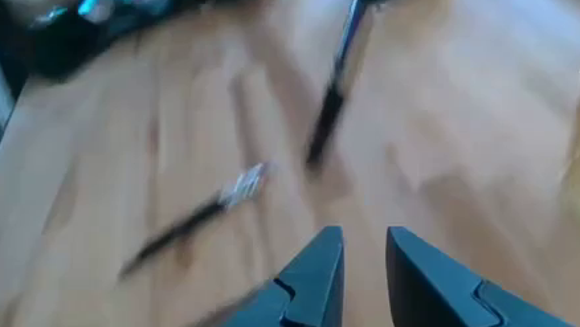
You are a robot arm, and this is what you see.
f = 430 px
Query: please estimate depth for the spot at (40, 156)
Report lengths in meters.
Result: Its depth is about 0.535 m.
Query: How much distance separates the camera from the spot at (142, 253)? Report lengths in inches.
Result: It's about 14.9 in away.
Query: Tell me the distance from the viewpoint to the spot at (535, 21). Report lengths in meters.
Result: 0.410 m.
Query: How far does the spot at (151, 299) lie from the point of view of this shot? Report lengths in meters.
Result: 0.343 m from the camera.
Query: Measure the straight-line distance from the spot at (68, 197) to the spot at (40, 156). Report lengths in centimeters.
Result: 10.6 cm
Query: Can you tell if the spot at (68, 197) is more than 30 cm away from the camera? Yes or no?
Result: Yes.
